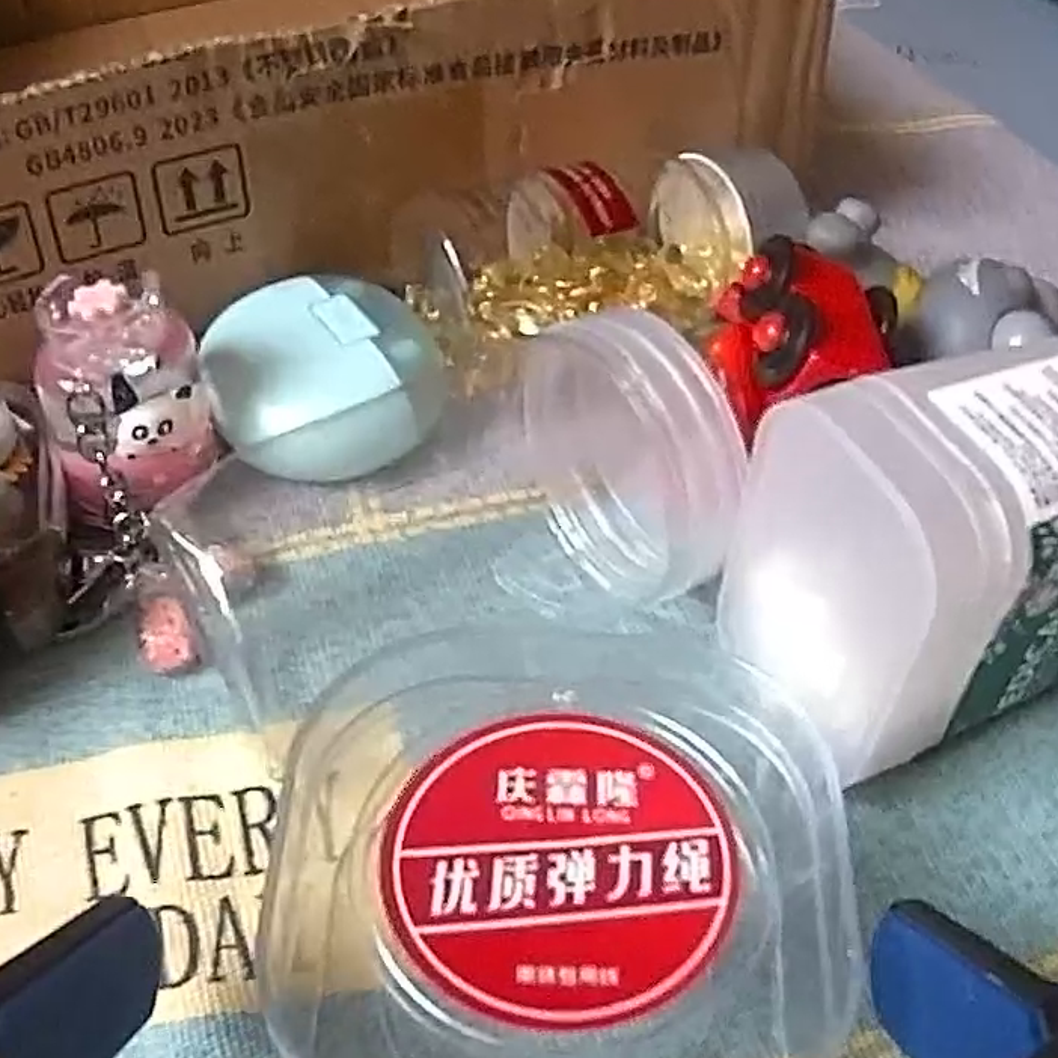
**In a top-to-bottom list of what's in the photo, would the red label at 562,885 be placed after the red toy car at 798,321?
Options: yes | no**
yes

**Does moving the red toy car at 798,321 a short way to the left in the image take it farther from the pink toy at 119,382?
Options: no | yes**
no

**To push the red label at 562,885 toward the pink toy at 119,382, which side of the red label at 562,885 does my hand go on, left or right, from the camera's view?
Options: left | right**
right

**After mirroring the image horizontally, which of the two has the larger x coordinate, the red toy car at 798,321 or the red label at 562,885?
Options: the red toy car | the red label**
the red label

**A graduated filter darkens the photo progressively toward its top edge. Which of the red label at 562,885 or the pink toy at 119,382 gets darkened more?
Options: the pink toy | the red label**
the pink toy

